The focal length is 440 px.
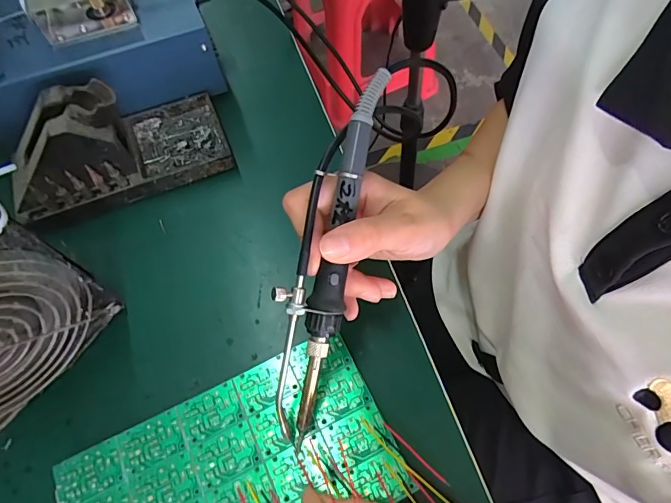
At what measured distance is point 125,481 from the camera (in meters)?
0.243

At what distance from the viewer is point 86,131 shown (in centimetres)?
30.1

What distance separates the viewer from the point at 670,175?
19.1 centimetres

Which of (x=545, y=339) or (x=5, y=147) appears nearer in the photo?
(x=545, y=339)

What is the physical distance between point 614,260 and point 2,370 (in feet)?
1.080

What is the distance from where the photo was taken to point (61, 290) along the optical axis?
252 mm

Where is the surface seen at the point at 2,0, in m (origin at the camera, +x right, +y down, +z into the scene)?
(-0.263, -0.199, 0.358)

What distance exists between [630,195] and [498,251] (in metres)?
0.130

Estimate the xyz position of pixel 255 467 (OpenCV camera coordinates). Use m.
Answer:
(-0.044, 0.120, 0.243)

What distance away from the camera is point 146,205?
343 mm

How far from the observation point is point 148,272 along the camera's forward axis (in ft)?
1.034

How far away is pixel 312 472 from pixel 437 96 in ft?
4.420

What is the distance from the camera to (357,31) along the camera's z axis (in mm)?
1145

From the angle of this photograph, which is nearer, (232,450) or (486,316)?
(232,450)

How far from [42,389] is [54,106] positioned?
186mm

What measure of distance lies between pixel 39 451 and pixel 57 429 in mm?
14

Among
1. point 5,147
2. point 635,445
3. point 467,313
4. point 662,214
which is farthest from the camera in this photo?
point 467,313

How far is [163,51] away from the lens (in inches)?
13.27

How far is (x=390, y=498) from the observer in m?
0.232

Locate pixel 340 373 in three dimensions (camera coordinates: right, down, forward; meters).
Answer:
(0.003, 0.074, 0.264)

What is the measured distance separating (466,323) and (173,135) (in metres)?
0.320

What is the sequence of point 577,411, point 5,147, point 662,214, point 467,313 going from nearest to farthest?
point 662,214, point 577,411, point 5,147, point 467,313
